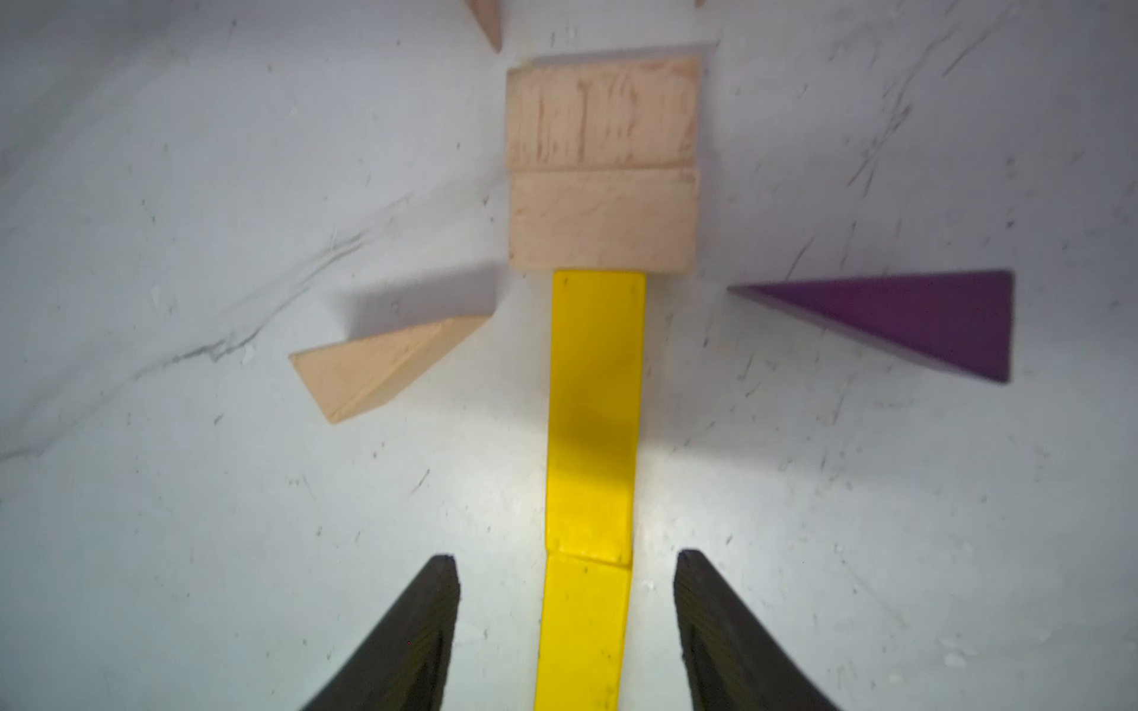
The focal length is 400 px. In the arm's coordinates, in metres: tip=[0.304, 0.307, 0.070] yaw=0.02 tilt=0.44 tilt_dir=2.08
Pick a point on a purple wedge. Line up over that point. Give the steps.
Purple wedge: at (911, 320)
Spot straight below the gripper: (591, 500)
Offset right in the picture ≈ 0.081 m
Offset up in the picture ≈ 0.058 m
Picture right, in the arm's axes = (cos(yaw), sin(yaw)) = (cos(0.02), sin(0.02)) = (1.000, 0.020)
Picture up, in the arm's axes = (-sin(yaw), cos(yaw)) = (-0.020, 1.000)
Move = offset right · picture right + offset up · picture up = 0.081 · (1.000, 0.020) + 0.058 · (-0.020, 1.000) = (0.080, 0.060) m
New position = tip + move = (0.304, 0.307) + (0.080, 0.060) = (0.384, 0.367) m
Distance to move = √(0.080² + 0.060²) = 0.100 m
Lined up before moving (within 0.02 m)? 0.100 ≥ 0.02, so no
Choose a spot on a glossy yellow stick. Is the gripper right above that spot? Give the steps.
Glossy yellow stick: at (594, 419)
Spot straight below the gripper: (591, 500)
Offset right in the picture ≈ 0.001 m
Offset up in the picture ≈ 0.026 m
Picture right, in the arm's axes = (cos(yaw), sin(yaw)) = (cos(0.02), sin(0.02)) = (1.000, 0.020)
Picture up, in the arm's axes = (-sin(yaw), cos(yaw)) = (-0.020, 1.000)
Move = offset right · picture right + offset up · picture up = 0.001 · (1.000, 0.020) + 0.026 · (-0.020, 1.000) = (0.000, 0.026) m
New position = tip + move = (0.304, 0.307) + (0.000, 0.026) = (0.304, 0.333) m
Distance to move = √(0.000² + 0.026²) = 0.026 m
Lined up (within 0.02 m)? 0.026 ≥ 0.02, so no
